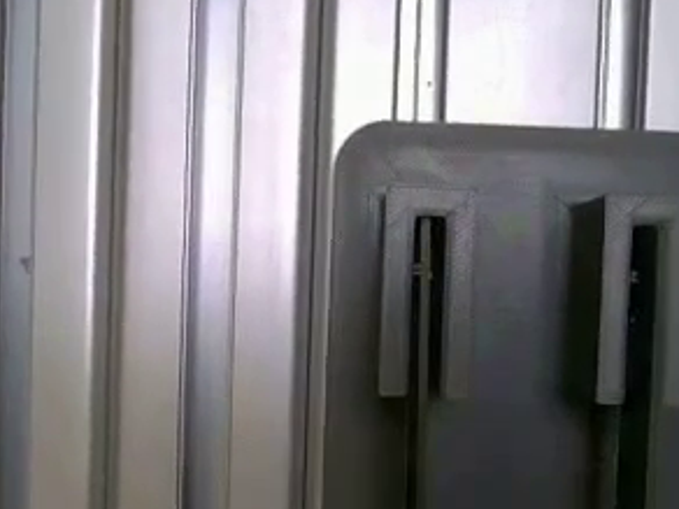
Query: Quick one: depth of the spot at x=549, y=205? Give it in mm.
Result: Roughly 174 mm from the viewpoint.
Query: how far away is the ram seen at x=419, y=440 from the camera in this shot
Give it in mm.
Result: Looks like 164 mm.
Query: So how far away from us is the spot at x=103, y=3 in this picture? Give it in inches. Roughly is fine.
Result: That's 7 in.
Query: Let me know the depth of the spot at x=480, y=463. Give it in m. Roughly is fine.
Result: That's 0.17 m.
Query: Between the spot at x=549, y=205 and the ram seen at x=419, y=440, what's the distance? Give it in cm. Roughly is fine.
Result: About 5 cm.
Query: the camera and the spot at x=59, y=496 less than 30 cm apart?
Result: yes
